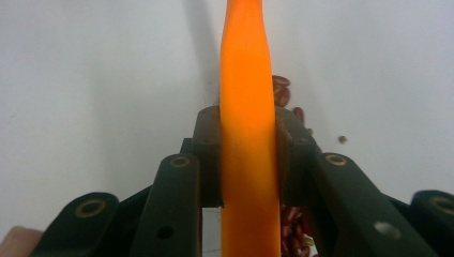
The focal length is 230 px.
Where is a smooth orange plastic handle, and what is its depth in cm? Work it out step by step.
Position in the image: (250, 214)
Edge pixels: (222, 129), (275, 127)
Apparent size = sqrt((275 - 222)^2 + (129 - 127)^2) = 53 px
True size: about 2.0 cm
Depth = focal length * true size / apparent size = 230 * 2.0 / 53 = 8.7 cm
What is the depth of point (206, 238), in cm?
14.6
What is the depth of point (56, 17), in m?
0.173
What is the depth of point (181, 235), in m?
0.048
